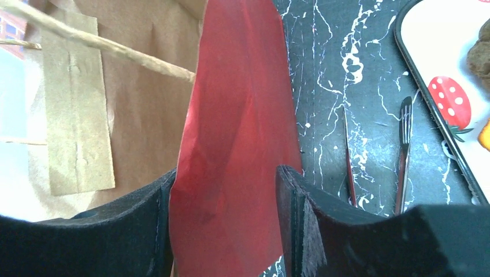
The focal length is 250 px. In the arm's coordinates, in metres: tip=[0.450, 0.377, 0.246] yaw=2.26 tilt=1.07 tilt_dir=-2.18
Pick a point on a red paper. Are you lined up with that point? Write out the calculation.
Red paper: at (240, 133)
Spot straight below the gripper: (231, 169)
Error right in the image ≈ 0.001 m
Error up in the image ≈ 0.024 m
Image right, in the arm's axes = (cos(yaw), sin(yaw)) = (cos(2.26), sin(2.26)) = (-0.636, 0.772)
Image up, in the arm's axes = (-sin(yaw), cos(yaw)) = (-0.772, -0.636)
Move = error right · image right + error up · image up = 0.001 · (-0.636, 0.772) + 0.024 · (-0.772, -0.636) = (-0.019, -0.014) m
Target = tip + move = (0.450, 0.377) + (-0.019, -0.014) = (0.431, 0.363) m
Distance to move = √((-0.019)² + (-0.014)²) = 0.024 m
Lined up (within 0.02 m)? 0.024 ≥ 0.02, so no
